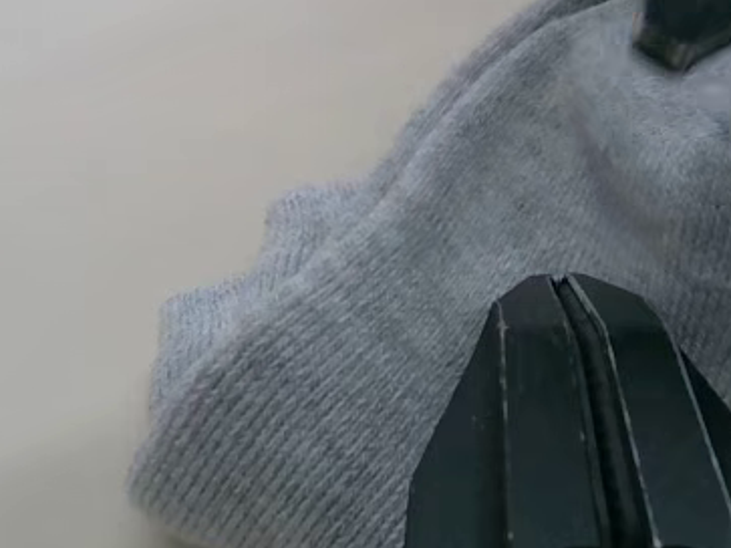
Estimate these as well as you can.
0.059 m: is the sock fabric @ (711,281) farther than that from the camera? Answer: Yes
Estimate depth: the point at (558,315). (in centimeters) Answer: About 7.6 cm
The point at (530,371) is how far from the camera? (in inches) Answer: About 2.7 in
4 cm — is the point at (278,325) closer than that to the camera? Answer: No
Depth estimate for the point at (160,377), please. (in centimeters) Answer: About 9.8 cm
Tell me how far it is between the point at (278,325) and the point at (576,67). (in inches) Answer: About 2.8 in
